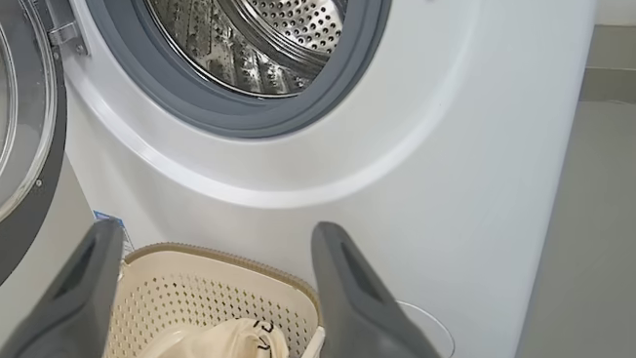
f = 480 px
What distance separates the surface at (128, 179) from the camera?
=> 23.3 in
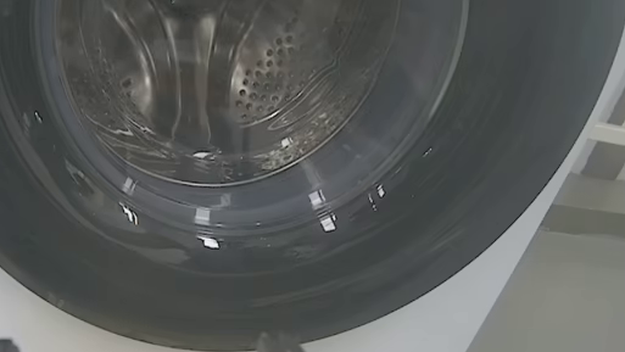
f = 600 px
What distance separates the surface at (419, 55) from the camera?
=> 18.4 in
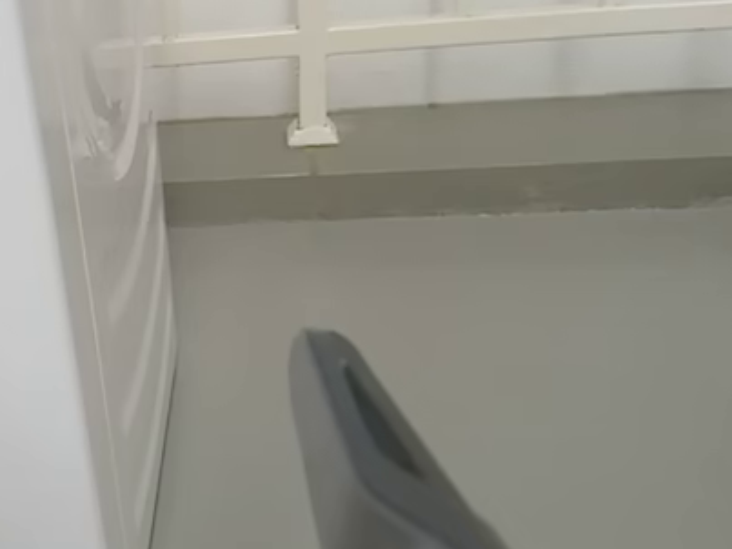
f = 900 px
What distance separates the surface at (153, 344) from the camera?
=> 30.5 in
